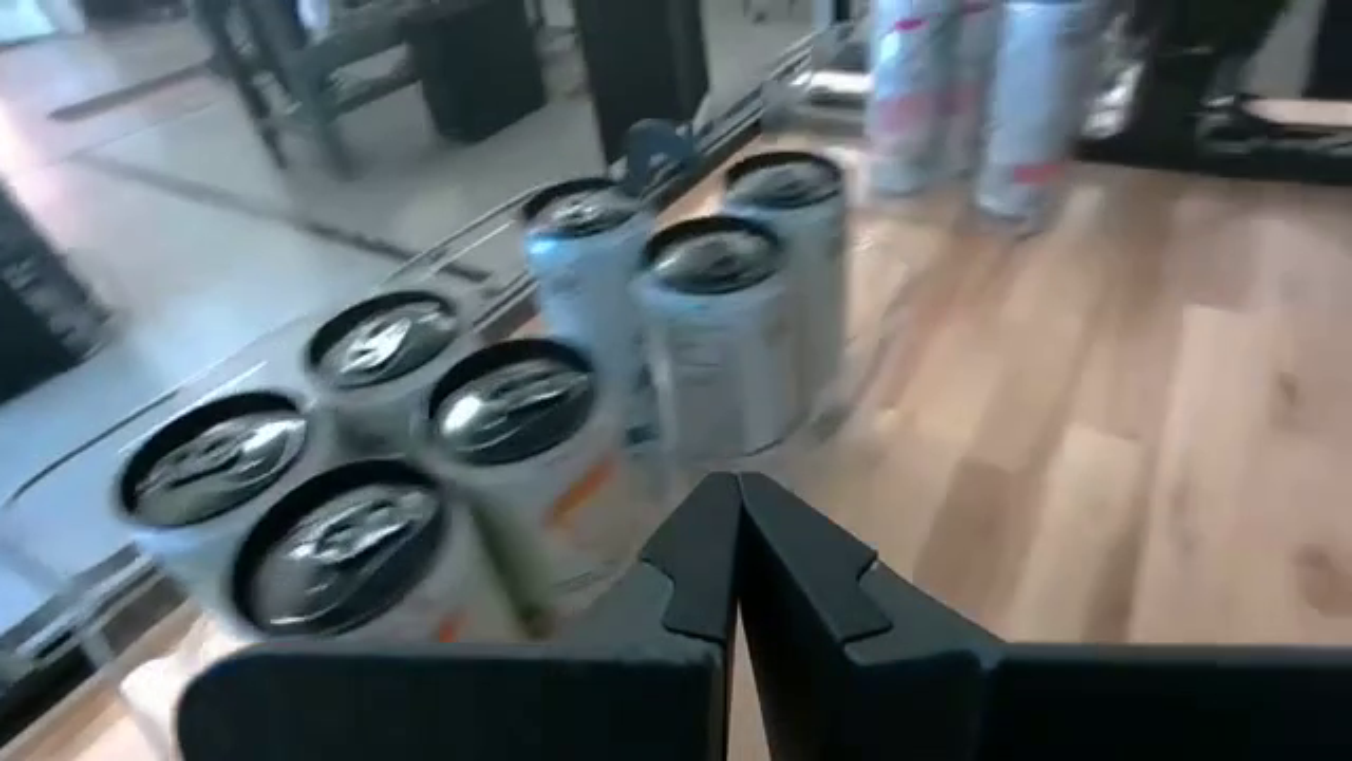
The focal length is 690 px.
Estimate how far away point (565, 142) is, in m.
3.306
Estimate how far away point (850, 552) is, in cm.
7.6
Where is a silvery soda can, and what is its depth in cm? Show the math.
Pixel: (1048, 30)
Edges: (990, 104), (1082, 119)
Size in the image = sqrt((1082 - 990)^2 + (119 - 104)^2) = 93 px
Physical size: about 6.4 cm
Depth = focal length * physical size / size in the image = 690 * 6.4 / 93 = 47.5 cm
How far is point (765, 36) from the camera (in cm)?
396.4
